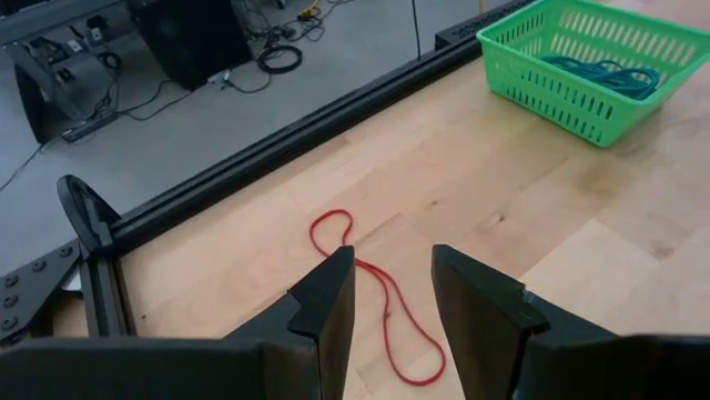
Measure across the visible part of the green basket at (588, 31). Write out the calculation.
Real size ≈ 14.7 cm
Opposite edges: (481, 44), (671, 94)
Size in the image = sqrt((671 - 481)^2 + (94 - 44)^2) = 196 px
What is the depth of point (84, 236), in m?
0.271
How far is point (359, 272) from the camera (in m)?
0.254
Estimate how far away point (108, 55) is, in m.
2.382
